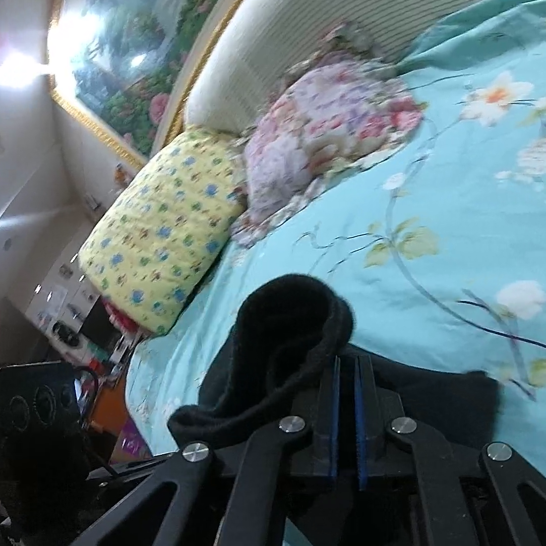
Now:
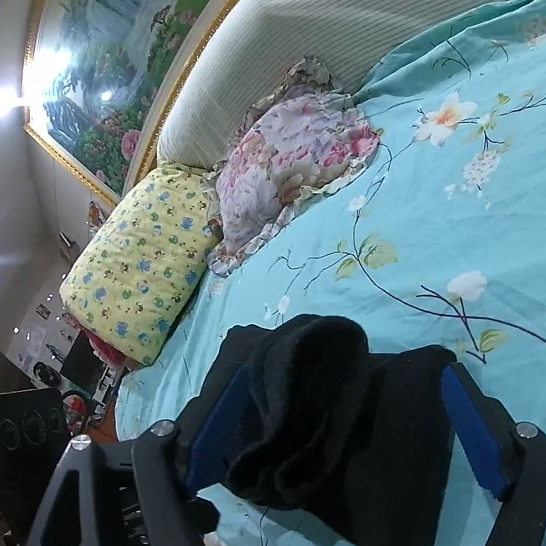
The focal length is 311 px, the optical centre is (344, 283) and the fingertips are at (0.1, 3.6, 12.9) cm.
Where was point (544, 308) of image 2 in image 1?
out of view
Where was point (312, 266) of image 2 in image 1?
[340, 247]
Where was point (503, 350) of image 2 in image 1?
out of view
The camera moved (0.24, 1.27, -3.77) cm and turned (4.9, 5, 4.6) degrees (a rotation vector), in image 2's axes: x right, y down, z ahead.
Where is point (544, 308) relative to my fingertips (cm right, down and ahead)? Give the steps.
Match in image 1: out of view, so can't triangulate
Estimated depth ≈ 13.7 cm
Right of the camera ≈ 10.4 cm
Down from the camera ≈ 1.3 cm
From the fingertips = (right, down, depth) - fingertips = (10.4, 1.3, 13.7) - (0.1, 3.6, 12.9) = (10.3, -2.3, 0.8) cm
If I closed now, would that point be between the fingertips? no
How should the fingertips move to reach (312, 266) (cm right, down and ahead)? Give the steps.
Match in image 1: (340, 247)
Lens distortion: small
With the camera's turn undone = (340, 247) rotated by (-4.9, -5, -4.6) degrees = (311, 275)
Parallax in y = 275 - 266 = 9 px, too small to triangulate
Estimated depth ≈ 38.8 cm
Right of the camera = (x - centre x) · depth / focal length = (312 - 344) · 38.8 / 311 = -4.0 cm
Down from the camera = (y - centre y) · depth / focal length = (266 - 283) · 38.8 / 311 = -2.1 cm
From the fingertips = (right, down, depth) - fingertips = (-4.0, -2.1, 38.8) - (0.1, 3.6, 12.9) = (-4.1, -5.7, 25.9) cm
If I closed now, would that point be between the fingertips? no
